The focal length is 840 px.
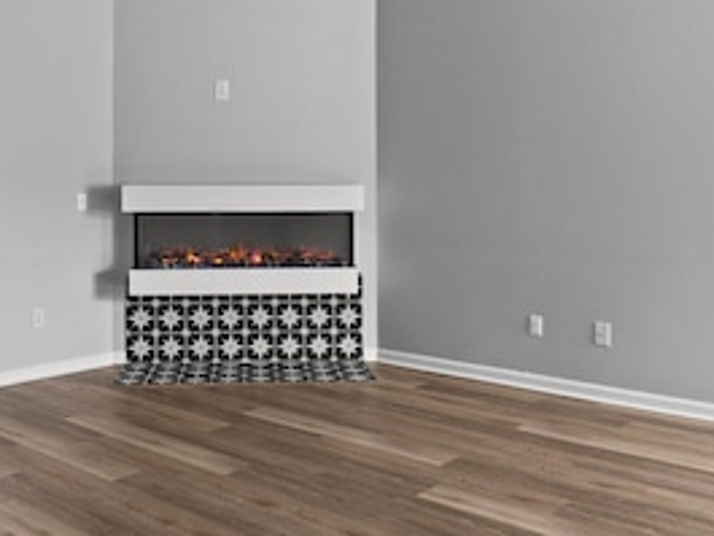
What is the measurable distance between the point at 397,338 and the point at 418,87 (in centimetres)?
170

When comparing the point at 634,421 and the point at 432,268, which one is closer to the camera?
the point at 634,421

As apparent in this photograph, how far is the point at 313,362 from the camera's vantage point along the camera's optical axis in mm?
5643

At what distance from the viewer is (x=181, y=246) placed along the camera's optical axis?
5.78 metres

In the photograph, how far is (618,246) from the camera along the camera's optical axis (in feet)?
15.6

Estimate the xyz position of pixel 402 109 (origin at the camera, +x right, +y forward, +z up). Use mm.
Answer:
(301, 5597, 1088)

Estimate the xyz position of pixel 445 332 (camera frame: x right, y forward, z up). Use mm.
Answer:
(565, 5542, -400)

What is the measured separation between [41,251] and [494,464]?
3.18 metres

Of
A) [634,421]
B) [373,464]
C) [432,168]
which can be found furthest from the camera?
[432,168]

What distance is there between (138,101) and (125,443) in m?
2.56

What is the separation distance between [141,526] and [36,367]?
259cm

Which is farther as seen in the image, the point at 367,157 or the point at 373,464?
the point at 367,157

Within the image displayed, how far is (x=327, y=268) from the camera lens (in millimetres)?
5574

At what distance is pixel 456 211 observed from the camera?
5.41m

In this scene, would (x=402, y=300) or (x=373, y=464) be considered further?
(x=402, y=300)

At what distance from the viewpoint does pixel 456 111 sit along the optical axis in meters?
5.35

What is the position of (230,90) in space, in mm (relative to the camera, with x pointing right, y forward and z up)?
(-889, 5685, 1249)

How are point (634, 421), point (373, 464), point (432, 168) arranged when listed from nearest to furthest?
1. point (373, 464)
2. point (634, 421)
3. point (432, 168)

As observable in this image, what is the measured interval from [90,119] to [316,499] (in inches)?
130

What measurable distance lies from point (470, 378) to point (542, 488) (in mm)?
1853

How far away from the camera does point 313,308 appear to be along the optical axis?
221 inches

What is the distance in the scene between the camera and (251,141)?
573 centimetres

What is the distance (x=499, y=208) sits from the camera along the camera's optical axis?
5.22m
